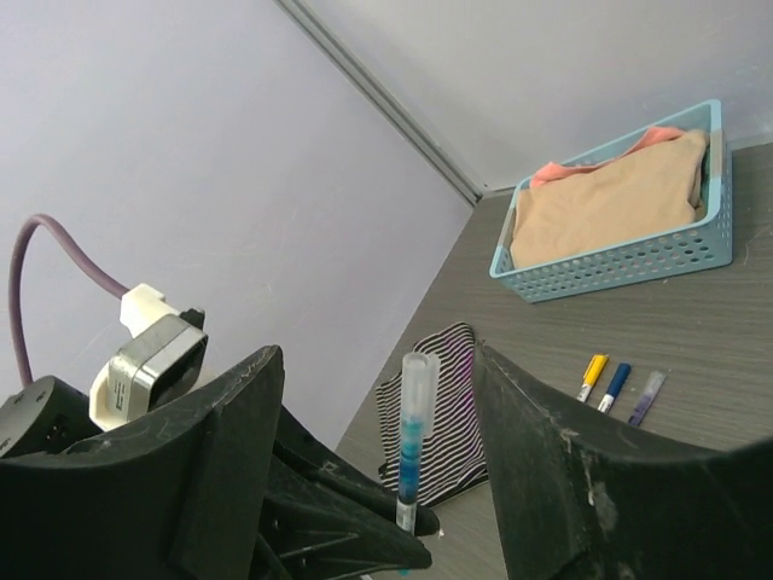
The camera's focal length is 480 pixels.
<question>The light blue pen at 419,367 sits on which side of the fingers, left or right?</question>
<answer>right</answer>
